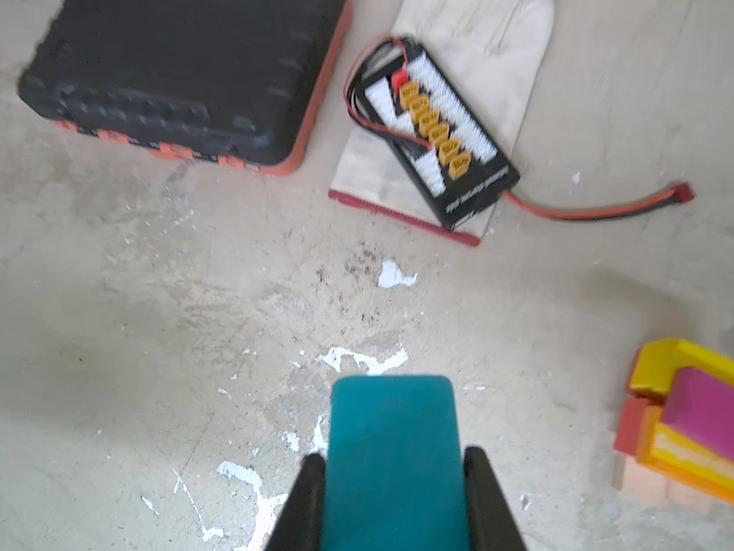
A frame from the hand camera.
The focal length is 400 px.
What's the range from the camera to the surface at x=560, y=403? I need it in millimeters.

278 millimeters

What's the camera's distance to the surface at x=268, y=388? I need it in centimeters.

31.7 centimeters

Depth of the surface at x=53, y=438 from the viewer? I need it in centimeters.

33.9 centimeters

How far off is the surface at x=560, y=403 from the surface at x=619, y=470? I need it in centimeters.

4.8 centimeters

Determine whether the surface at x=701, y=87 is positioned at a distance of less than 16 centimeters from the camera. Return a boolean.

false

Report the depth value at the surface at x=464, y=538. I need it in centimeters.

8.0 centimeters

